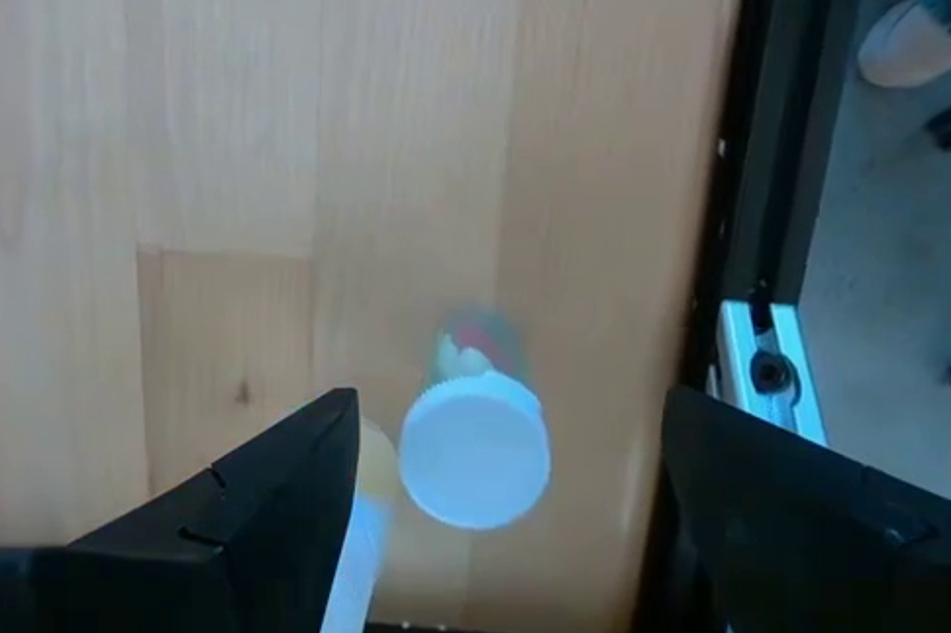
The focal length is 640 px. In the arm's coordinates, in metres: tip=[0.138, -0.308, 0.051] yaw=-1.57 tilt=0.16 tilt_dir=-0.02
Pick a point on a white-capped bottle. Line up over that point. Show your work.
White-capped bottle: pixel (475, 453)
Going straight down, the gripper lands at: (507, 418)
Offset right in the image ≈ -0.005 m
Offset up in the image ≈ -0.006 m
Image right, in the arm's axes = (cos(yaw), sin(yaw)) = (cos(-1.57), sin(-1.57)) = (0.001, -1.000)
Image up, in the arm's axes = (-sin(yaw), cos(yaw)) = (1.000, 0.001)
Move = offset right × image right + offset up × image up = -0.005 × (0.001, -1.000) + (-0.006) × (1.000, 0.001) = (-0.006, 0.005) m
Goal = tip + move = (0.138, -0.308) + (-0.006, 0.005) = (0.132, -0.303) m
Length of the move = √((-0.006)² + 0.005²) = 0.008 m
Lined up before the move (within 0.02 m)? 0.008 < 0.02, so yes
